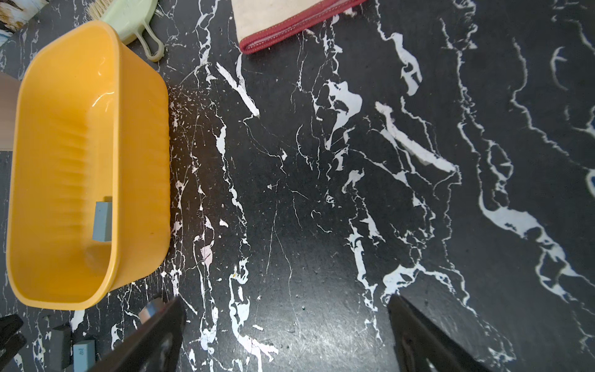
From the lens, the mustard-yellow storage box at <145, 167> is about 7.7 in away.
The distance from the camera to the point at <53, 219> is 9.3 in.
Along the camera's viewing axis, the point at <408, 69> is 6.5 in out.
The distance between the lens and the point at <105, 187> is 10.5 in.
